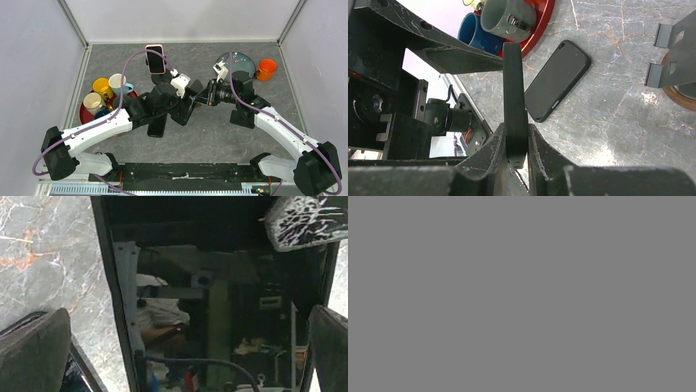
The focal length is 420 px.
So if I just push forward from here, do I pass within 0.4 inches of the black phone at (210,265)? Nope.
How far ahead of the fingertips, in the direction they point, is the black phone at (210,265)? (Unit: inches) 0.3 inches.
